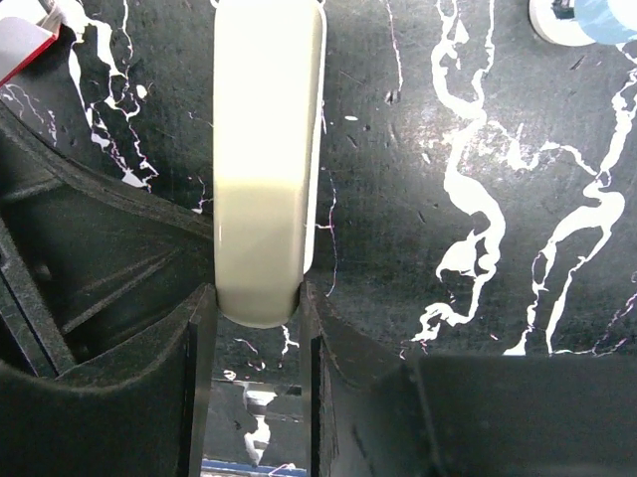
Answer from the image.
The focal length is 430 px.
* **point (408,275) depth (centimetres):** 18.6
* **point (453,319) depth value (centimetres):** 19.5
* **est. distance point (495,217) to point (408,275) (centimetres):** 4.1
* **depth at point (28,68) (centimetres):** 15.7
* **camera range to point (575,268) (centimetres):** 18.0
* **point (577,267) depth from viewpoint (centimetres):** 17.9
